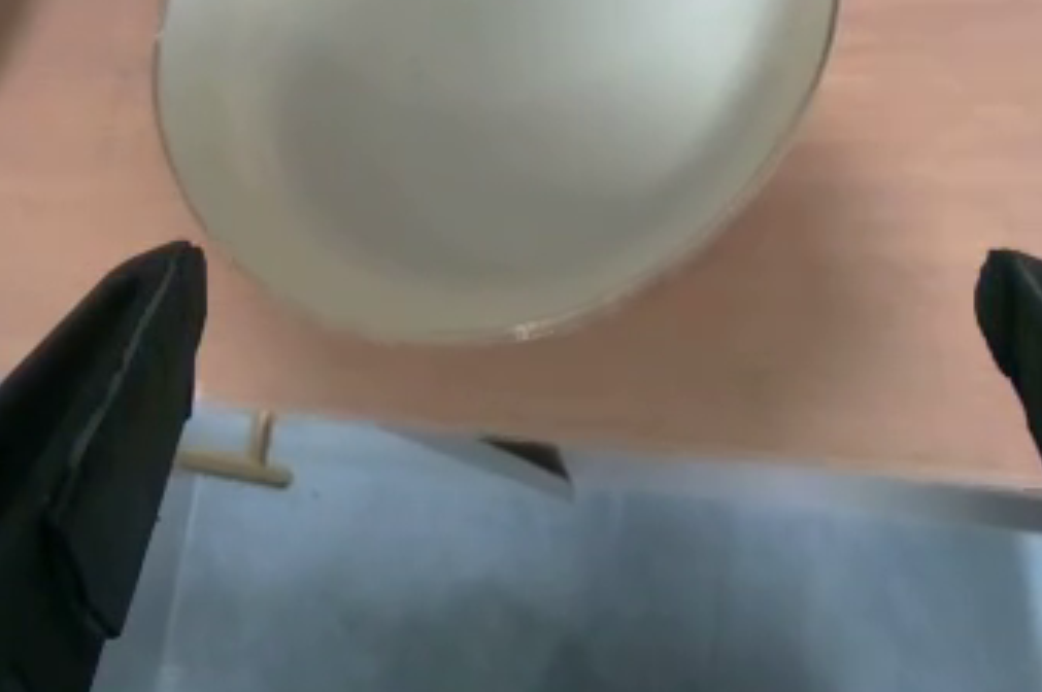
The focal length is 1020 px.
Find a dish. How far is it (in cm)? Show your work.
Location: (502, 41)
Endpoints: (156, 44), (830, 44)
Size in pixels = 830 - 156 = 674 px
Physical size ≈ 15.7 cm
Depth = focal length * physical size / size in pixels = 1020 * 15.7 / 674 = 23.8 cm
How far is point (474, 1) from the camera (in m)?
0.246
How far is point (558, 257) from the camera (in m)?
0.215
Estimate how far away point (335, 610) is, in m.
0.989
